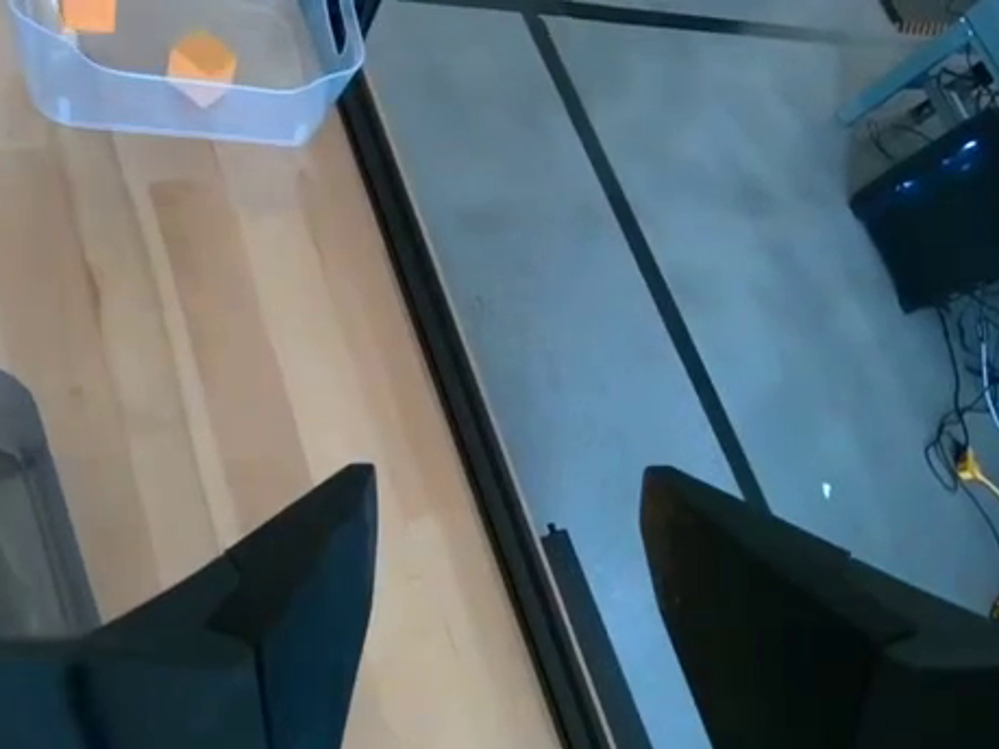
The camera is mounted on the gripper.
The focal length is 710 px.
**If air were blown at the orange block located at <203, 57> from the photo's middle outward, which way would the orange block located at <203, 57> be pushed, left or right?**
Left.

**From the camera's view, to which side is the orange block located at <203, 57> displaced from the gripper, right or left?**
Left.

